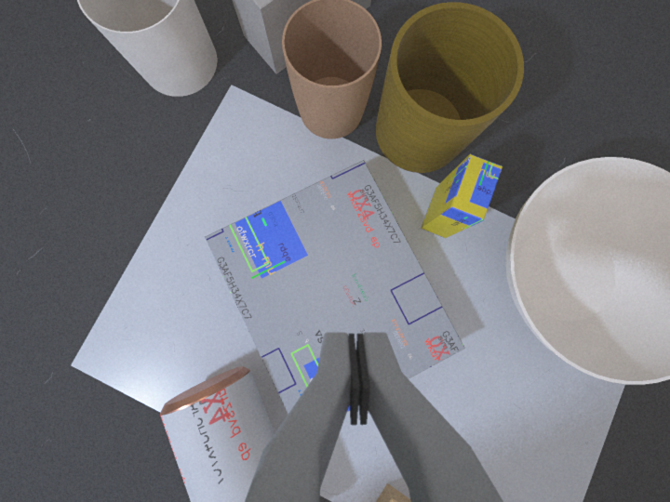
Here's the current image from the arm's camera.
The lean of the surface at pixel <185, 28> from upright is 2 degrees.
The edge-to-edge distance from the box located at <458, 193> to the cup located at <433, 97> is 13 millimetres.
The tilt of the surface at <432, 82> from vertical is 2 degrees.
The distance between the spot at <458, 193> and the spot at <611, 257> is 177 millimetres.
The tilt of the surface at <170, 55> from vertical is 2 degrees.
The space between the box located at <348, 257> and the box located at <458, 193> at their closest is 24 millimetres.
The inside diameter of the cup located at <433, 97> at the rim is 80 millimetres.
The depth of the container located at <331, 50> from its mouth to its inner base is 79 millimetres.
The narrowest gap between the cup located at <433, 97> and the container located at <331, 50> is 7 millimetres.
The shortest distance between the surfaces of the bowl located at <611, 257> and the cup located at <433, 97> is 57 millimetres.
